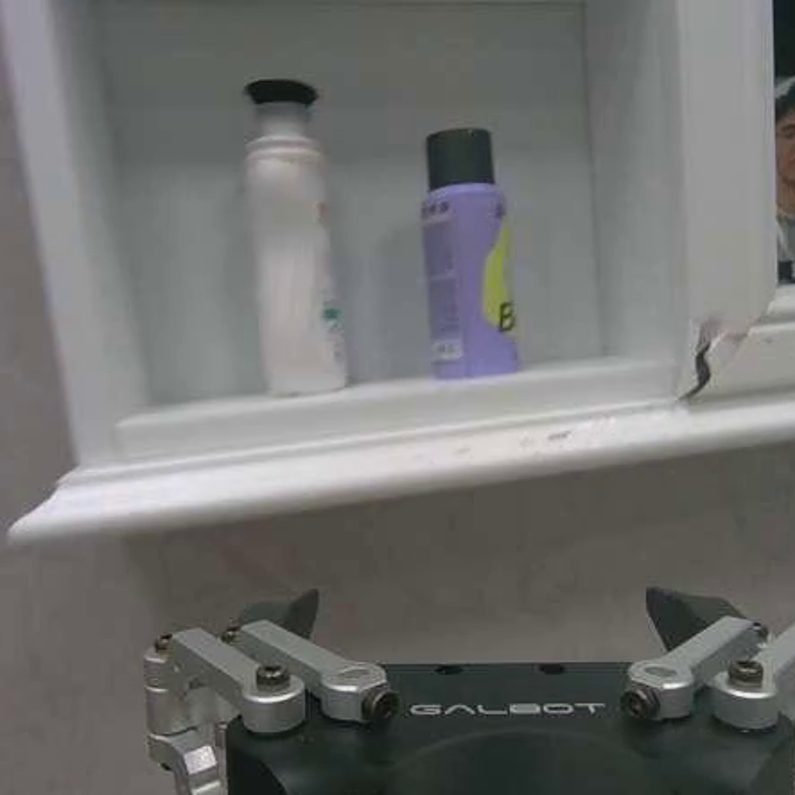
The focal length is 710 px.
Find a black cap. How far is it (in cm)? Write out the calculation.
Pixel: (282, 92)
Edge pixels: (246, 89), (316, 94)
Size in the image = sqrt((316 - 246)**2 + (94 - 89)**2) = 70 px
Physical size ~ 3.1 cm
Distance from the camera = focal length * physical size / size in the image = 710 * 3.1 / 70 = 31.4 cm
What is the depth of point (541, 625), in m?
0.443
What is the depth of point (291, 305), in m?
0.328
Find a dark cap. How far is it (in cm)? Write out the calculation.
Pixel: (460, 158)
Edge pixels: (427, 160), (491, 155)
Size in the image = sqrt((491 - 427)**2 + (160 - 155)**2) = 64 px
Physical size ~ 3.1 cm
Distance from the camera = focal length * physical size / size in the image = 710 * 3.1 / 64 = 34.4 cm
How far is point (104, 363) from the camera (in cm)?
28.9
